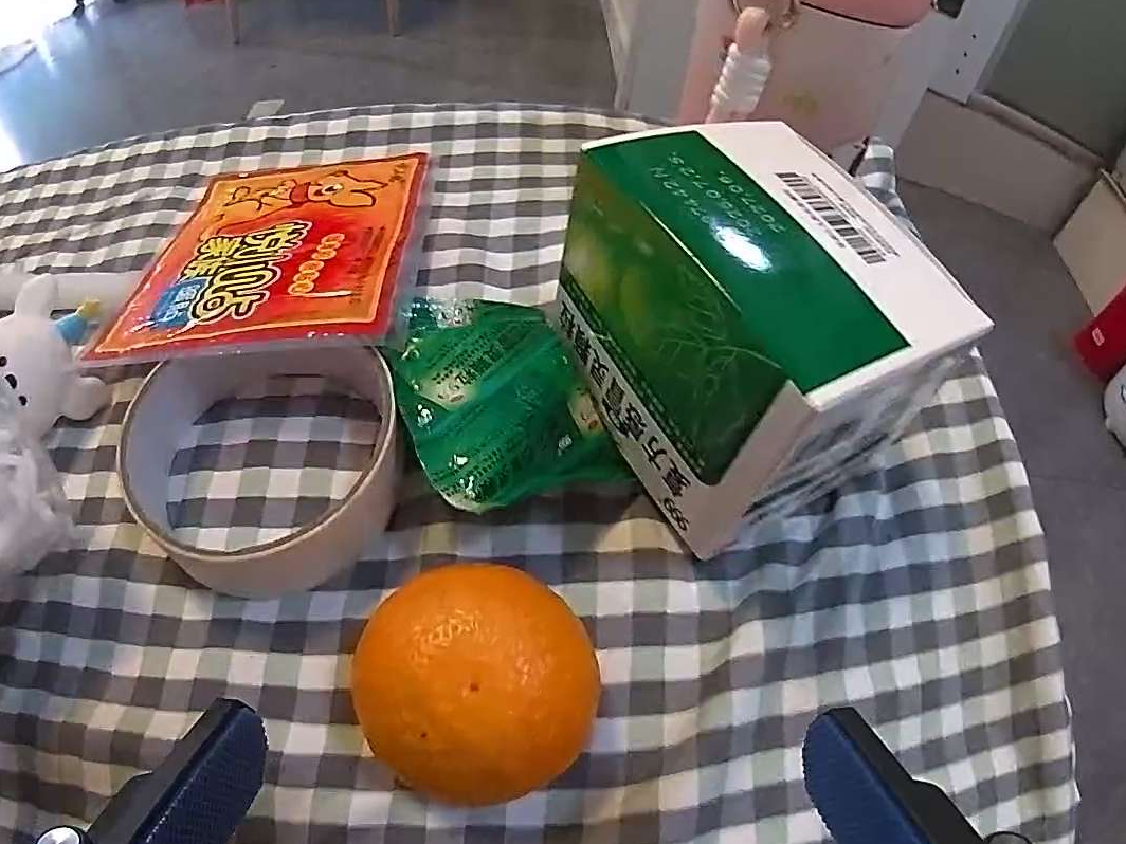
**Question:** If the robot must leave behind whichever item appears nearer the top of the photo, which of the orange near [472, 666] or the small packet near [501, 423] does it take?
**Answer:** the orange

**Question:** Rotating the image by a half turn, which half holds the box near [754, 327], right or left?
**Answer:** left

